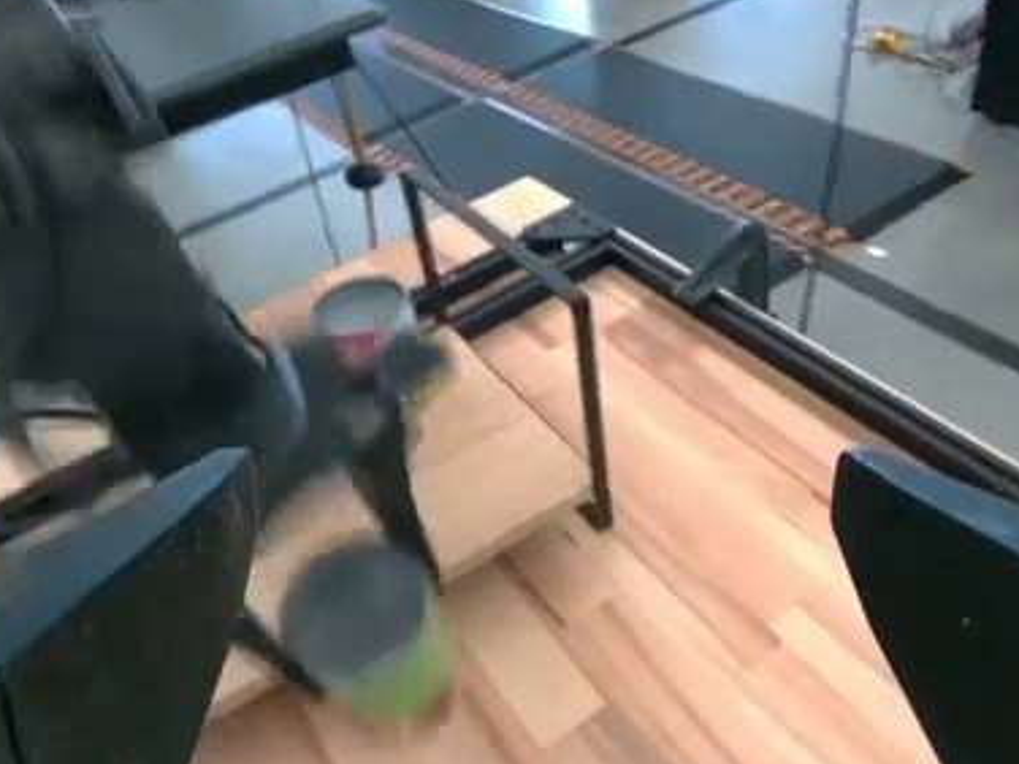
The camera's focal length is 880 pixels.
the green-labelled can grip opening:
57 millimeters
